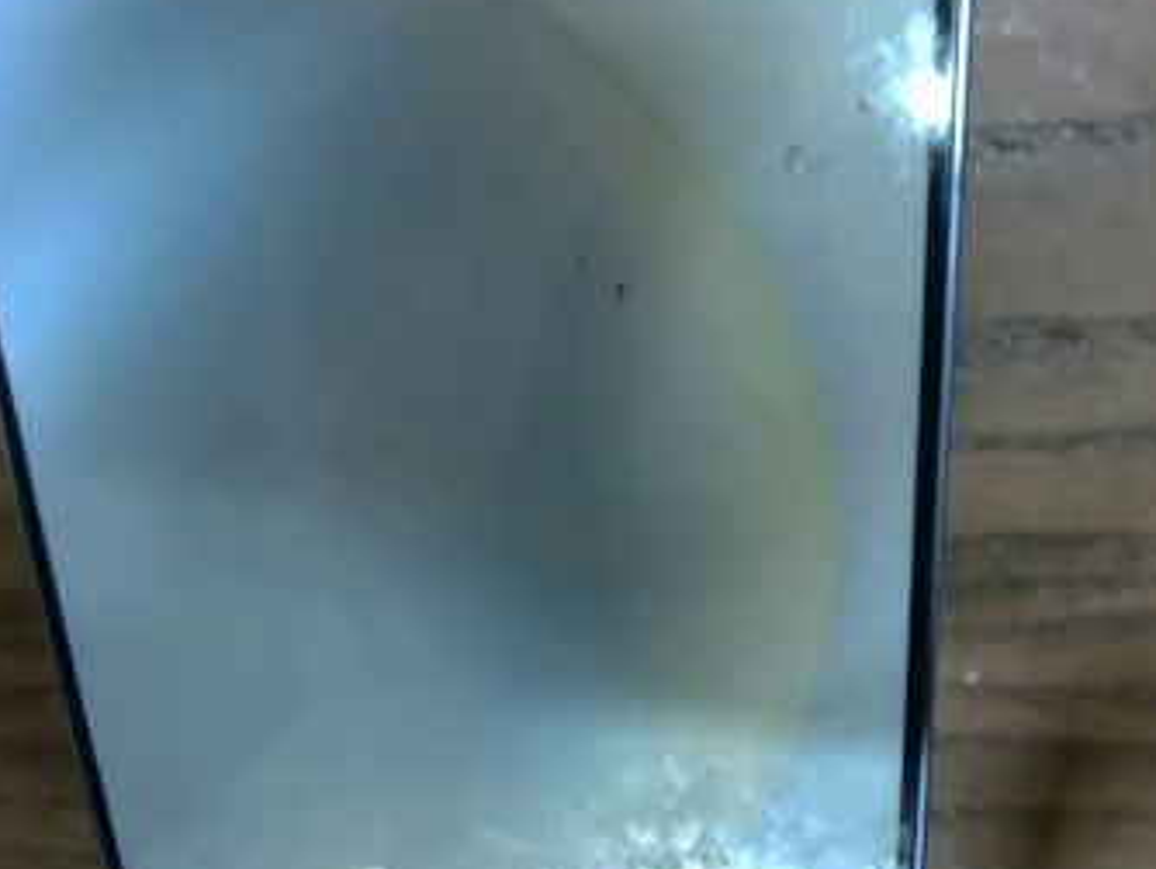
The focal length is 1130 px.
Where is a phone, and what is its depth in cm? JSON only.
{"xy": [458, 257], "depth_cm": 8.3}
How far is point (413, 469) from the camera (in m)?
0.089
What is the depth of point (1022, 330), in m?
0.090
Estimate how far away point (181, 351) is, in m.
0.088
